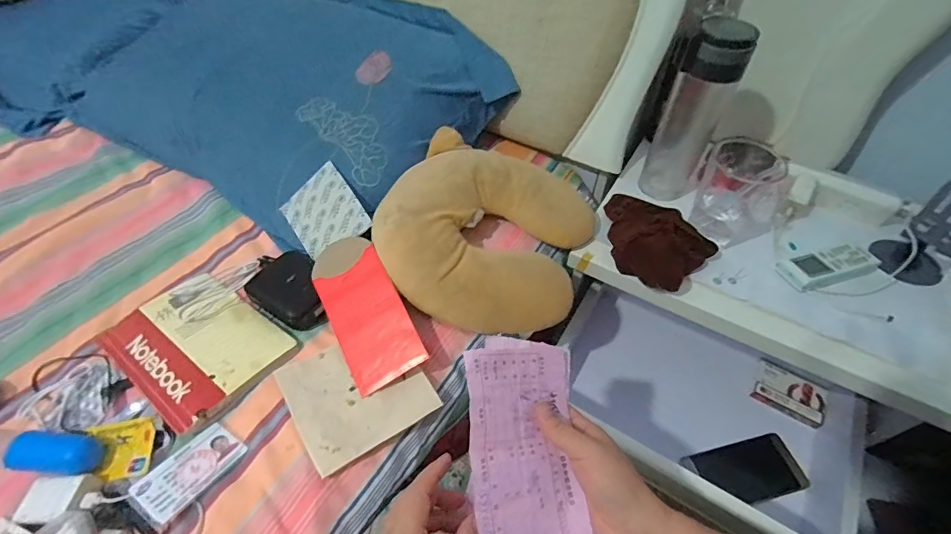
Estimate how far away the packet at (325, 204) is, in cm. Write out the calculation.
Edges: (318, 169), (362, 233)
Actual size ≈ 10.4 cm
Size in the image = √((362 − 318)² + (233 − 169)²) = 78 px
Focal length ≈ 440 px
Depth = focal length × actual size / size in the image = 440 × 10.4 / 78 = 58.7 cm
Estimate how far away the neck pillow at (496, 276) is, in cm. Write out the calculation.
Edges: (374, 213), (573, 303)
Actual size ≈ 28.8 cm
Size in the image = √((573 − 374)² + (303 − 213)²) = 218 px
Depth = focal length × actual size / size in the image = 440 × 28.8 / 218 = 58.1 cm
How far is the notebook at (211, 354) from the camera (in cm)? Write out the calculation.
Edges: (162, 418), (277, 324)
Actual size ≈ 17.2 cm
Size in the image = √((277 − 162)² + (418 − 324)²) = 149 px
Depth = focal length × actual size / size in the image = 440 × 17.2 / 149 = 50.8 cm
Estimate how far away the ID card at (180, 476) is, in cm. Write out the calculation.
Edges: (140, 514), (231, 433)
Actual size ≈ 11.6 cm
Size in the image = √((231 − 140)² + (514 − 433)²) = 122 px
Depth = focal length × actual size / size in the image = 440 × 11.6 / 122 = 41.8 cm
